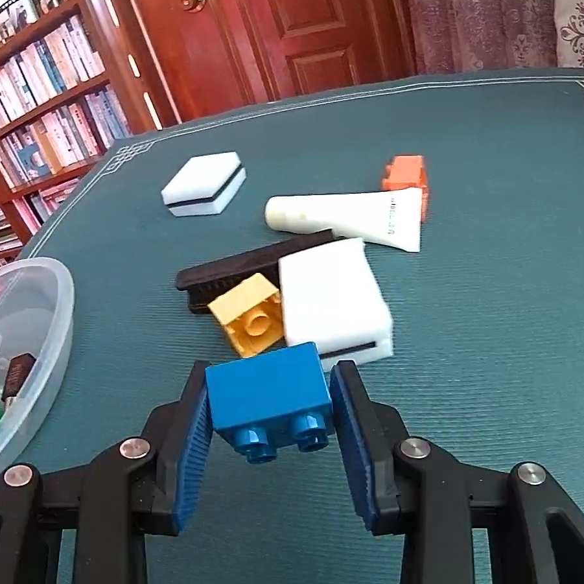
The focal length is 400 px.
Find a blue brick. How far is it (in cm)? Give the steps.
Position in the image: (271, 400)
Opposite edges: (212, 420), (328, 392)
Size in pixels = sqrt((328 - 212)^2 + (420 - 392)^2) = 119 px
Actual size: about 3.1 cm
Depth = focal length * actual size / size in pixels = 400 * 3.1 / 119 = 10.4 cm
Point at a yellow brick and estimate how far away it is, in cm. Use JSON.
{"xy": [245, 312], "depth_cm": 19.5}
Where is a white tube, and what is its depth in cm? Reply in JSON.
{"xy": [375, 216], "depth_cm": 22.7}
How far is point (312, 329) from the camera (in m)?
0.171
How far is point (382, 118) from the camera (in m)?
0.373
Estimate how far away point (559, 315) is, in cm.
15.8
